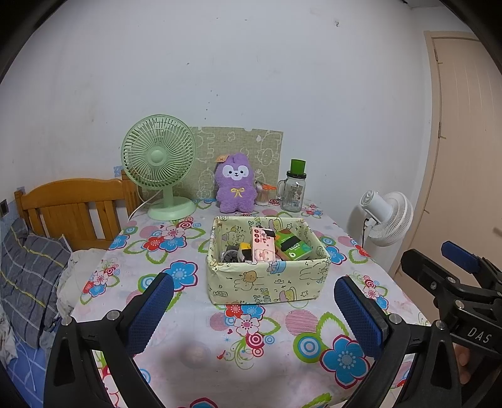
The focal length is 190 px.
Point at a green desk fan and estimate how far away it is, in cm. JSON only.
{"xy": [159, 149], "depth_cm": 43.3}
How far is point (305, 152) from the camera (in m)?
0.75
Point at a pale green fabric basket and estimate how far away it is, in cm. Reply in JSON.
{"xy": [279, 281], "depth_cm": 29.0}
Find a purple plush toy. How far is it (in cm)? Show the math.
Pixel: (234, 176)
Opposite edges: (217, 184), (253, 182)
Size in the image = sqrt((253 - 217)**2 + (184 - 182)**2) = 36 px
Physical size ~ 12.5 cm
Depth = focal length * physical size / size in the image = 190 * 12.5 / 36 = 66.0 cm
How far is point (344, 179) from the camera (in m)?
0.84
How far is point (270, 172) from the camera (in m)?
0.76
